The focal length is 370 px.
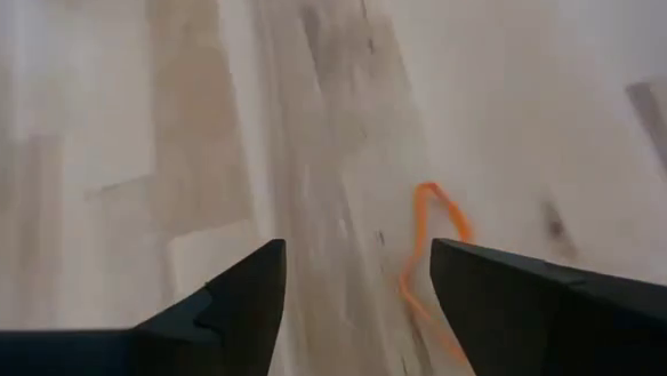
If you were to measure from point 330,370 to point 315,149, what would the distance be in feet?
0.332

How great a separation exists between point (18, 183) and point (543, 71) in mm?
281

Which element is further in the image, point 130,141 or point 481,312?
point 130,141

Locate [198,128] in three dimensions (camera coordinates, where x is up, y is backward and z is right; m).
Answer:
(0.031, -0.194, -0.072)

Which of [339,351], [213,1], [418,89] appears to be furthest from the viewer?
[213,1]

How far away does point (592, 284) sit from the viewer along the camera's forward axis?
0.210ft

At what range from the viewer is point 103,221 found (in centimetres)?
18.7

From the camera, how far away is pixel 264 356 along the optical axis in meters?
0.084

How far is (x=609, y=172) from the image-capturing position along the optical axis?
16.5 centimetres

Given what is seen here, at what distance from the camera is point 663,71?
17.2 cm

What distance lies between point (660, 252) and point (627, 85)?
0.248 feet

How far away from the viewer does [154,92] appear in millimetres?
202

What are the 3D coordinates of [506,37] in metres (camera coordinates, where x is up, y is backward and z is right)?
(0.075, -0.185, 0.086)

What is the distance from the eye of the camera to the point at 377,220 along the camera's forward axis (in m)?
0.171

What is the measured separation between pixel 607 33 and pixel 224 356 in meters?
0.216

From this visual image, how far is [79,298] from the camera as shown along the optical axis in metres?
0.179

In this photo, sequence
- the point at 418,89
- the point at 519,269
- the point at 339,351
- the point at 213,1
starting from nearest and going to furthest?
the point at 519,269 → the point at 339,351 → the point at 418,89 → the point at 213,1

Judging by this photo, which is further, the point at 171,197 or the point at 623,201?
the point at 171,197

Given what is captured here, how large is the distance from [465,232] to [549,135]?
0.197ft

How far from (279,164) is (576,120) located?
0.140 metres

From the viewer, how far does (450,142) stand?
17.6 cm

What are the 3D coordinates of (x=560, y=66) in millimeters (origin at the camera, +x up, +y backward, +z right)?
(58, -178, 108)

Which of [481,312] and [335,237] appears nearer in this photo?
[481,312]
